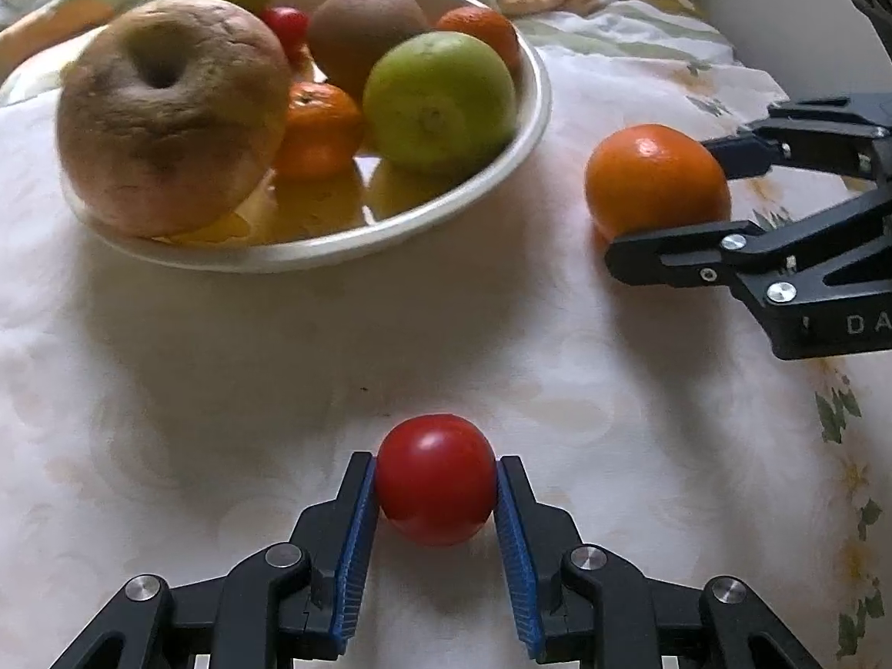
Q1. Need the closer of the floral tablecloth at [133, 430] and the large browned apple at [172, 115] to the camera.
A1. The large browned apple

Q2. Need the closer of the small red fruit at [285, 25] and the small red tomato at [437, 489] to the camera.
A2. The small red tomato

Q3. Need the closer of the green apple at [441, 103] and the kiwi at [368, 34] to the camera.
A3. The green apple

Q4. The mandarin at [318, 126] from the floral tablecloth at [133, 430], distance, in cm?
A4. 11.5 cm

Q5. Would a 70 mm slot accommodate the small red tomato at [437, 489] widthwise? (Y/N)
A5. Y

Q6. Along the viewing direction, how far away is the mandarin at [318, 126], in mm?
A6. 141 mm

